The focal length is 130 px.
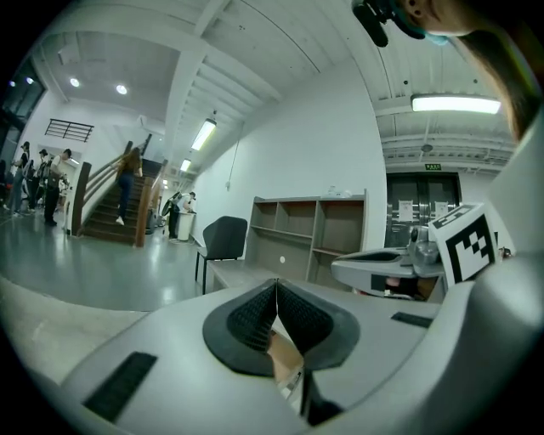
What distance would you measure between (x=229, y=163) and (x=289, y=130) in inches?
52.44

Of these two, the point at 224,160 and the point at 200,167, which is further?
the point at 200,167

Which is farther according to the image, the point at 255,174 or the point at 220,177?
the point at 220,177

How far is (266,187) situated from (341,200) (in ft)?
2.553

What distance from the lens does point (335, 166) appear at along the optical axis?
0.757 meters

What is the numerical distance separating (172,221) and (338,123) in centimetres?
388.8

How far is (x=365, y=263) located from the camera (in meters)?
0.125

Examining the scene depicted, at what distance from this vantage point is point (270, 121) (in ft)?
4.533

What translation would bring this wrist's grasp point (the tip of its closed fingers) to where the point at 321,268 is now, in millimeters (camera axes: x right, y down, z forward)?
(293, 269, 628)

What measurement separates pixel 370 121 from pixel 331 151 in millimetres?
334

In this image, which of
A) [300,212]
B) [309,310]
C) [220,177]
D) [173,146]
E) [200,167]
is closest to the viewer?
[309,310]

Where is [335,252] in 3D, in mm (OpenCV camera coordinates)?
(313, 184, 597)

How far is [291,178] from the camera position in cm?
101.4

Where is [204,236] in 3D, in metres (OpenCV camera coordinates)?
(-0.599, 0.178, 1.035)

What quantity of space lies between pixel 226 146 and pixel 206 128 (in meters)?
0.613

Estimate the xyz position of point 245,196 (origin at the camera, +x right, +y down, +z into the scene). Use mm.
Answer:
(-337, -237, 1519)

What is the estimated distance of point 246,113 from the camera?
1.821 m

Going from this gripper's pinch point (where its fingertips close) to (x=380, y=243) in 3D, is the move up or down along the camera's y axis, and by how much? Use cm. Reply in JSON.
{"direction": "down", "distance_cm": 8.4}

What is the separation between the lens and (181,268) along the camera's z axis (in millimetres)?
1471

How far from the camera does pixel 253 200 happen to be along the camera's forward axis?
1134 mm

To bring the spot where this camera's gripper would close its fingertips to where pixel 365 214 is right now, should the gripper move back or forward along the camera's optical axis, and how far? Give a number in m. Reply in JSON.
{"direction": "forward", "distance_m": 0.402}

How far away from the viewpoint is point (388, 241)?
7.316ft

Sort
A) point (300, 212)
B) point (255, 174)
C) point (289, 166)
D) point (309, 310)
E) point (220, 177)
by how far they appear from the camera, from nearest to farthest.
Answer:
point (309, 310), point (300, 212), point (289, 166), point (255, 174), point (220, 177)

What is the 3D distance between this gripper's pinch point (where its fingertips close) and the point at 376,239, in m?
0.682

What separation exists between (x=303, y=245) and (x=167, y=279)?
1.479 meters

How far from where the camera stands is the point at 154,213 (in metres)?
2.789

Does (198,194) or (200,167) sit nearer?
(198,194)
